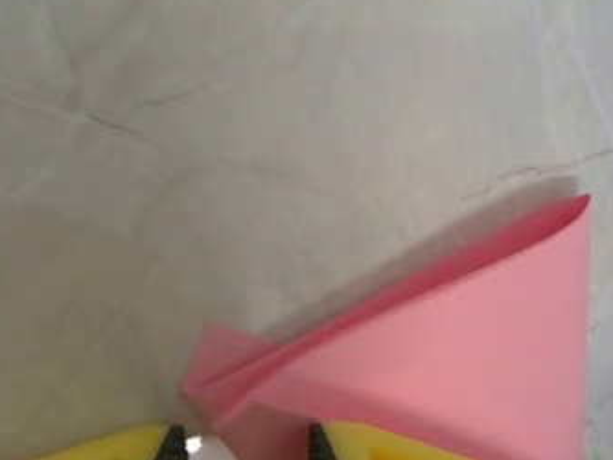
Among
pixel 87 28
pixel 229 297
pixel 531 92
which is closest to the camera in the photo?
pixel 87 28

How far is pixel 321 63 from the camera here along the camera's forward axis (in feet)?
0.308

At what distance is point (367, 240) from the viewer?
107 mm

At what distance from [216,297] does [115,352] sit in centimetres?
1.5

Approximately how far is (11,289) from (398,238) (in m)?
0.058

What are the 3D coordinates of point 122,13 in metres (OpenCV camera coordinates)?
(-0.020, -0.023, 0.075)

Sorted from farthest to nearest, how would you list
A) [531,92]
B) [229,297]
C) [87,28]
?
1. [531,92]
2. [229,297]
3. [87,28]

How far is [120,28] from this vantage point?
0.075 m

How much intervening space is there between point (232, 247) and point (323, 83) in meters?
0.025

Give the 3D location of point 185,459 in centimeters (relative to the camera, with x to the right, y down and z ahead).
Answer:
(-1.6, 2.9, 9.3)

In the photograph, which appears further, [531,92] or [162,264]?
[531,92]

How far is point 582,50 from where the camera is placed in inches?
5.09

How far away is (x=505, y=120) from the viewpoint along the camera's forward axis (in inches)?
4.74

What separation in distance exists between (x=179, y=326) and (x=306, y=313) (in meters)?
0.021

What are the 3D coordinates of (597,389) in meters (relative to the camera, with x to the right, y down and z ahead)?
(0.062, 0.034, 0.163)

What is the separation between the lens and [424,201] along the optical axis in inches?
4.44

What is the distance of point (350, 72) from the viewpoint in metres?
0.097

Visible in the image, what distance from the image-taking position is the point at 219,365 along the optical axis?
9.6 cm

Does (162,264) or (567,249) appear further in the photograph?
(567,249)

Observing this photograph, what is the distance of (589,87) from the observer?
133 mm

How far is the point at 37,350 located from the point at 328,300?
0.139 ft

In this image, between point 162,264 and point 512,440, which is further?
point 512,440

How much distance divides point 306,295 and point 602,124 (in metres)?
0.072
